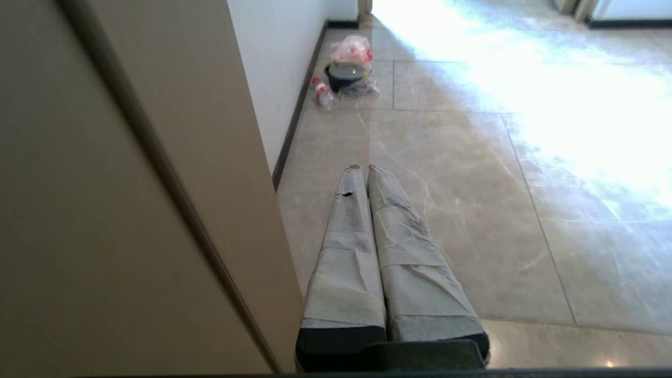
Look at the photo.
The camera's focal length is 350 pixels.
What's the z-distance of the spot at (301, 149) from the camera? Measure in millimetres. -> 1216
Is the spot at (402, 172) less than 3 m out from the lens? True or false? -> true
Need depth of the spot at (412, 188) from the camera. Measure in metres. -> 1.07
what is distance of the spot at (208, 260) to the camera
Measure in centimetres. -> 34
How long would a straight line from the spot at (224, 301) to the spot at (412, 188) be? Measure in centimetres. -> 79
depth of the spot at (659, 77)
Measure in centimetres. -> 145
